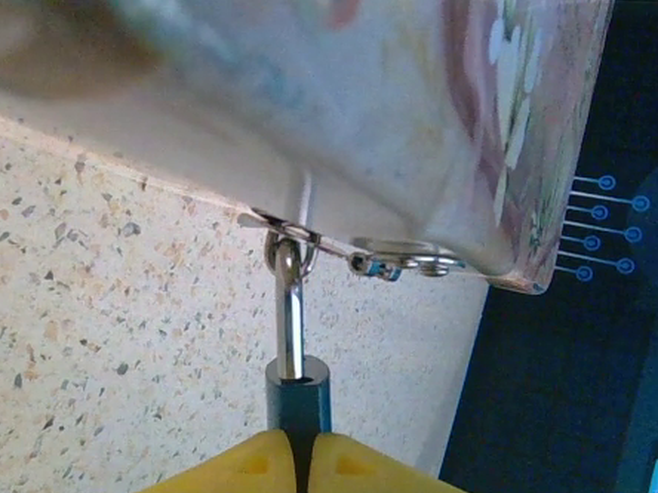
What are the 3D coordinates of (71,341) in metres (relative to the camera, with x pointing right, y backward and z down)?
(-0.058, -0.127, 0.022)

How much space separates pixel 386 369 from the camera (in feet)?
1.175

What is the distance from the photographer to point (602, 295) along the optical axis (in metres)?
0.664

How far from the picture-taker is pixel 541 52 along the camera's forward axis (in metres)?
0.097

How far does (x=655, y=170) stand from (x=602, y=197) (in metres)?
0.062

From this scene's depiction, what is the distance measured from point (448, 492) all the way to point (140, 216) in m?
0.098

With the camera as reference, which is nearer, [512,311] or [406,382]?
[406,382]

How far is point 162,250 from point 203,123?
4.20 inches

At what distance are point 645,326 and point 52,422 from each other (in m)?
0.659

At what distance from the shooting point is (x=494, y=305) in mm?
705

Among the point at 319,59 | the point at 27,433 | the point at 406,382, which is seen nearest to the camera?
the point at 319,59

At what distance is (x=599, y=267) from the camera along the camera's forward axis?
2.206 feet

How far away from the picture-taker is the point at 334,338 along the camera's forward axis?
0.890 ft

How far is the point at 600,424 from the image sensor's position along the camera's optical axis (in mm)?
637

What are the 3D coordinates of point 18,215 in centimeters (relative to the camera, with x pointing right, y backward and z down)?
(-6.0, -10.9, -0.6)

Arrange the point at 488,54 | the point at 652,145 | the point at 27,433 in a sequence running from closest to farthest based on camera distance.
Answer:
1. the point at 488,54
2. the point at 27,433
3. the point at 652,145

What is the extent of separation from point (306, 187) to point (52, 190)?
76 millimetres

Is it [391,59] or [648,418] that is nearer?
[391,59]

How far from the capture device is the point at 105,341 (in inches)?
5.40

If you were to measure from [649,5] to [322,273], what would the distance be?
68.0cm

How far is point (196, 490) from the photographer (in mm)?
70

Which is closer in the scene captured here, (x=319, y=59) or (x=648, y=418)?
(x=319, y=59)

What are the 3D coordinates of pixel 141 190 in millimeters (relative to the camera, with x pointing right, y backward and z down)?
(-45, -137, -14)
